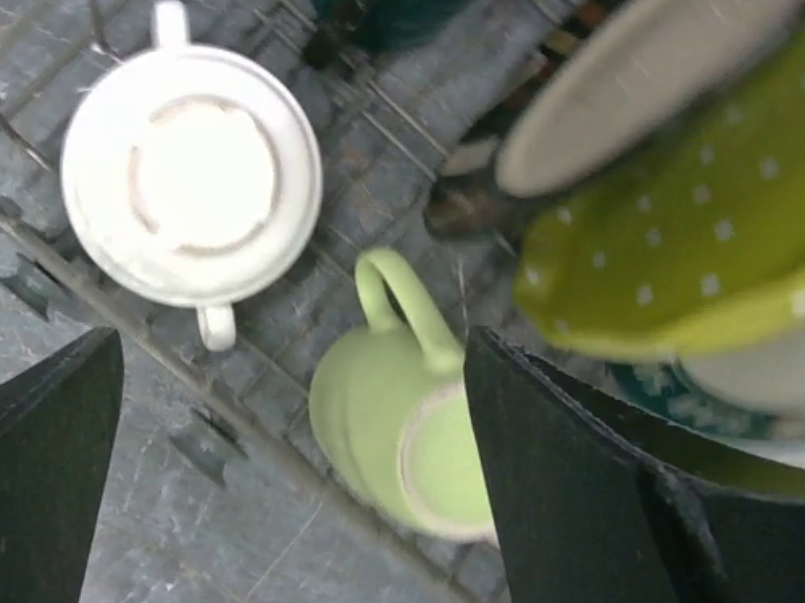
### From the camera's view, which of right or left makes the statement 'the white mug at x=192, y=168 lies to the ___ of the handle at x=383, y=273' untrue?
Right.

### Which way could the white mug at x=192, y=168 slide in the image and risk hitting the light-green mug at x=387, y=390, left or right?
Right.

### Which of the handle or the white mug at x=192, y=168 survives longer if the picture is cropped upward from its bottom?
The white mug.

